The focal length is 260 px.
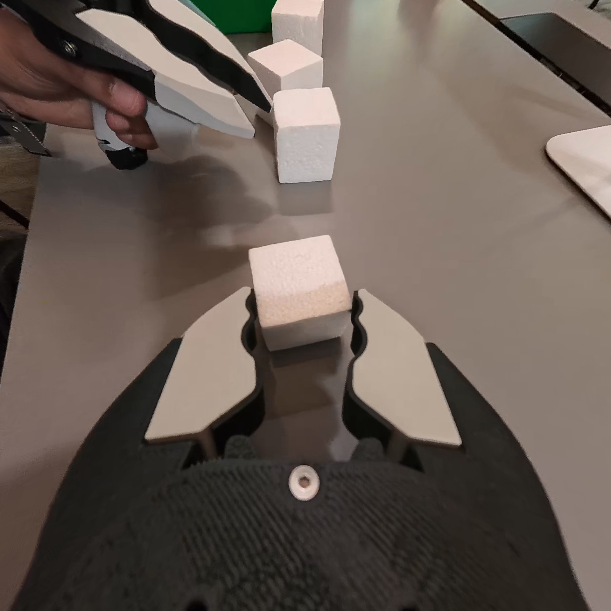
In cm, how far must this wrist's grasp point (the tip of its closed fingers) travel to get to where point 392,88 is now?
30.8

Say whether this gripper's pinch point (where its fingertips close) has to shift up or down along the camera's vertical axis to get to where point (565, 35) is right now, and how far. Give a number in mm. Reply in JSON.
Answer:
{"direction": "up", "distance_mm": 370}

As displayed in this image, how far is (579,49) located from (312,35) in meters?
0.367

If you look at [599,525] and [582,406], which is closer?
[599,525]

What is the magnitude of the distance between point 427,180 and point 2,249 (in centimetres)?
46.0

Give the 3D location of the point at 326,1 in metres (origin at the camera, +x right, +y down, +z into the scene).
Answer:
(0.032, -0.466, 0.393)

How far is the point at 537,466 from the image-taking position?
0.144m

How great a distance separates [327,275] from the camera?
140mm

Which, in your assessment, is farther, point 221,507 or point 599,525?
point 599,525

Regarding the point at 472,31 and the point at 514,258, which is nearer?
the point at 514,258

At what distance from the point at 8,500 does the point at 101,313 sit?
0.107m

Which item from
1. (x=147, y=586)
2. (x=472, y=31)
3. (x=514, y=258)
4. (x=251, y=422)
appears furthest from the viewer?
(x=472, y=31)

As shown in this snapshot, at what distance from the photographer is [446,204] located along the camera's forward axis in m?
0.225

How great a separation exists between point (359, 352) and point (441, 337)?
10.1cm

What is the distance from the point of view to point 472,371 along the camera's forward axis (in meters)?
0.165

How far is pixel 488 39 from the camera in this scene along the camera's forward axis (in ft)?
1.149

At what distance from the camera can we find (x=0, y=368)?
204mm

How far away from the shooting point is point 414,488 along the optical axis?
0.164 feet

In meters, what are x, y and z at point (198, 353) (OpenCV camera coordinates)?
(-0.036, 0.016, 0.086)

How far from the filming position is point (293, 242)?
14.9cm

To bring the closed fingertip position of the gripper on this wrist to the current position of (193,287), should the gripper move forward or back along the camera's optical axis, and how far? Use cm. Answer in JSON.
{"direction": "forward", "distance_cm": 4.2}

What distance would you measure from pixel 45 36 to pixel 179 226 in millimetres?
111

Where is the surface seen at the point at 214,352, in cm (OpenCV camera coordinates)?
(-3.1, 1.6, 8.6)

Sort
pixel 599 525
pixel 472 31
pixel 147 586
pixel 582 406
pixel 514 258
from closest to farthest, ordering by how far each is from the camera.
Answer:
pixel 147 586
pixel 599 525
pixel 582 406
pixel 514 258
pixel 472 31

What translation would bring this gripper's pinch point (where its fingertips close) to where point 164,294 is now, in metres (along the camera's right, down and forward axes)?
(-0.101, -0.001, 0.040)

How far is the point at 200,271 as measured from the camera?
19.3 centimetres

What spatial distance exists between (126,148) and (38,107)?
5.3 cm
